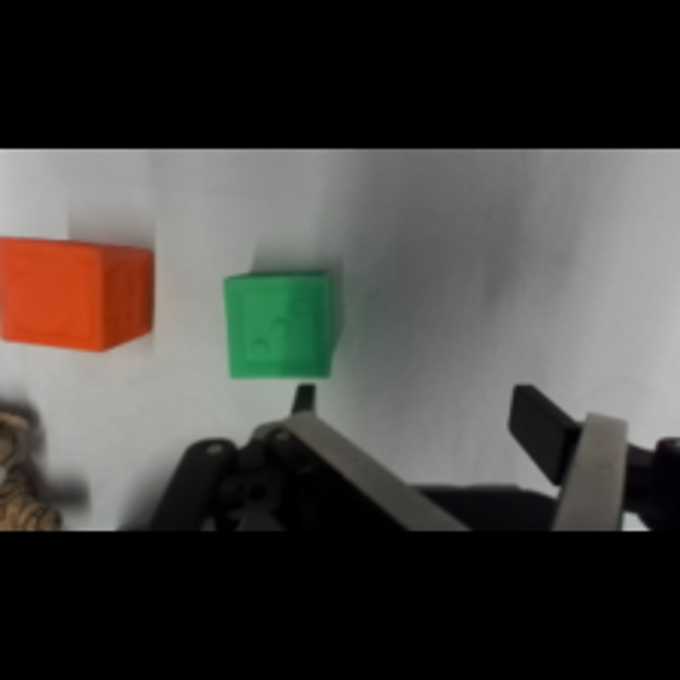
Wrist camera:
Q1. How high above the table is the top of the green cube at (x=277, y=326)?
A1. 0.051 m

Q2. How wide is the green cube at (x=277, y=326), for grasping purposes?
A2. 0.052 m

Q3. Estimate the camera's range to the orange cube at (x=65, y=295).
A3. 0.185 m

